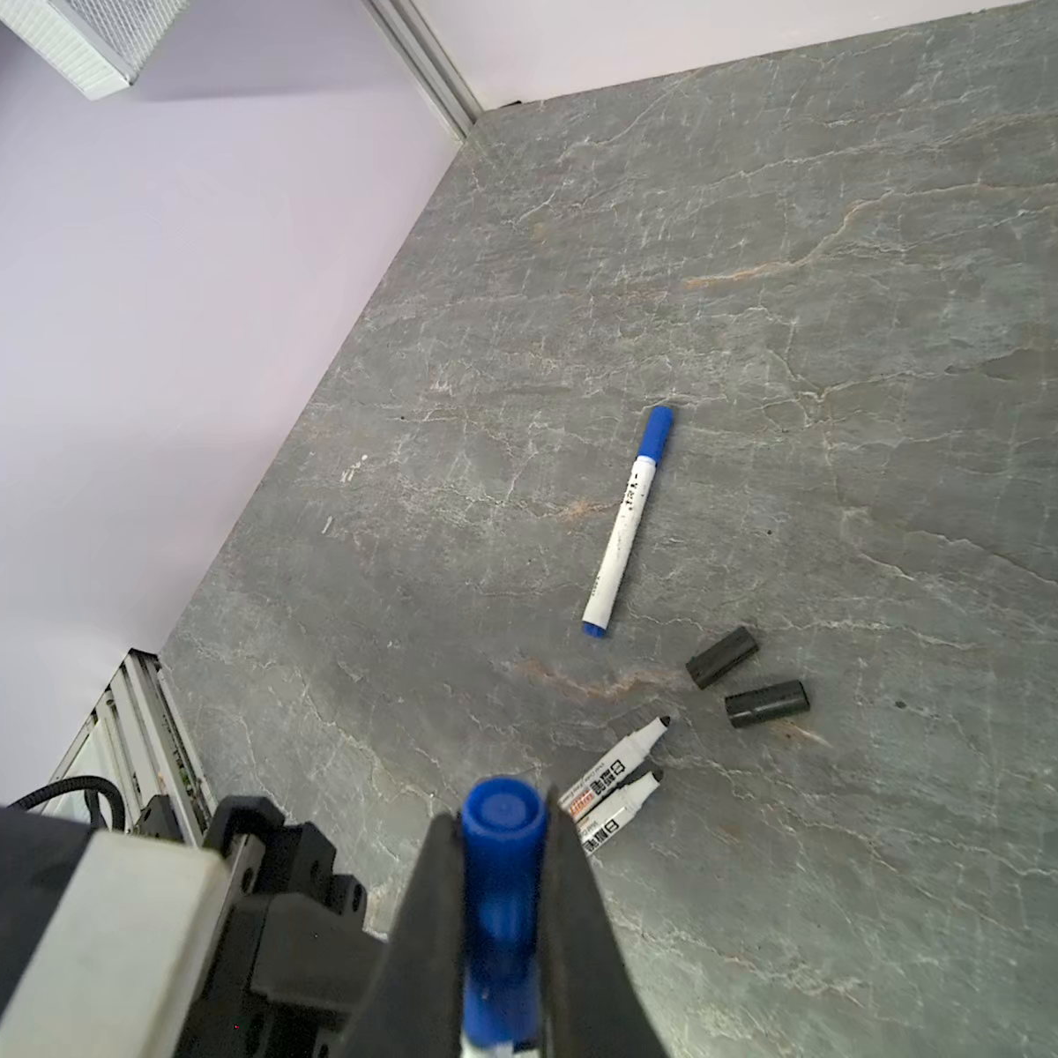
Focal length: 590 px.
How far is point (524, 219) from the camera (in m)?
0.562
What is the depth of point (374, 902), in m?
0.366
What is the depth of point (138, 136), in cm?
54.8
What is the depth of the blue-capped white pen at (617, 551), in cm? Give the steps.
Actual span: about 13.9 cm
Opposite edges: (591, 635), (664, 406)
Span in the image = sqrt((664 - 591)^2 + (635 - 406)^2) = 240 px
Depth = focal length * actual span / span in the image = 590 * 13.9 / 240 = 34.2 cm
